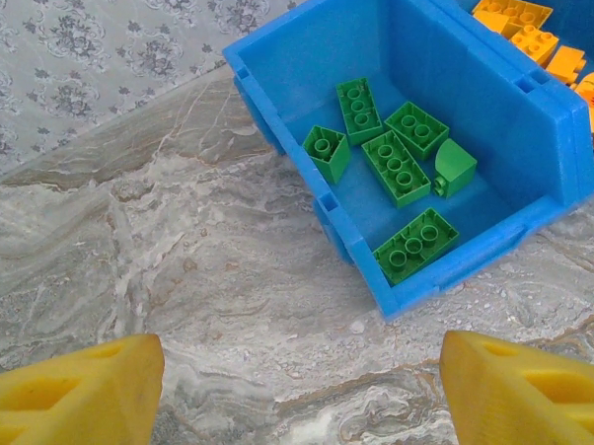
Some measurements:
**Question:** Estimate the sideways and vertical offset of the blue bin seen at (x=391, y=28) from the gripper's line of sight.
**Answer:** 82 mm right, 69 mm up.

**Question:** State whether the green plastic brick seen at (x=393, y=164) appears left or right of the gripper.
**Answer:** Right.

**Question:** Along the approach axis only, how far from the fingertips to the blue bin seen at (x=391, y=28)?
**Answer:** 314 mm.

